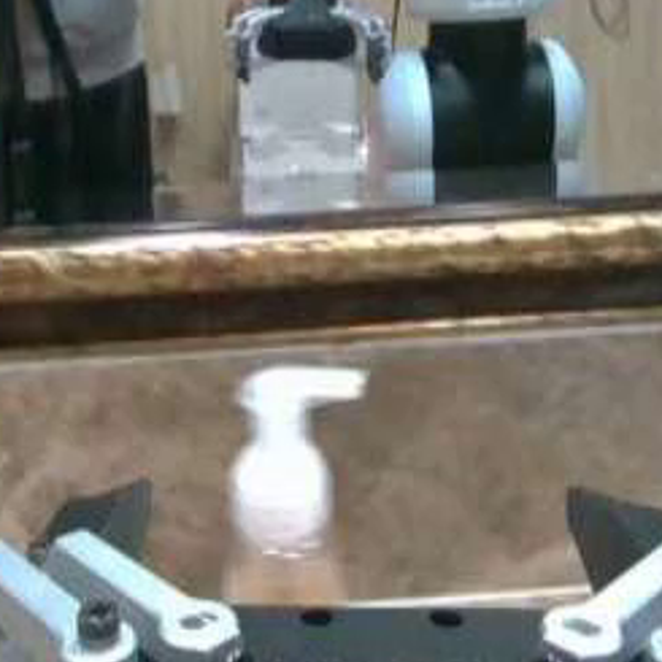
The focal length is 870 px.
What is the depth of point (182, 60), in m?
2.520
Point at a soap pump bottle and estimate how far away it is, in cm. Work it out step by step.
Location: (285, 560)
Edge pixels: (230, 479), (329, 489)
Span in pixels = sqrt((329 - 230)^2 + (489 - 479)^2) = 100 px
Real span ≈ 3.9 cm
Distance from the camera = focal length * real span / span in pixels = 870 * 3.9 / 100 = 33.9 cm
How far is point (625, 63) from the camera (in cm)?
248.1
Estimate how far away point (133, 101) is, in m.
1.382
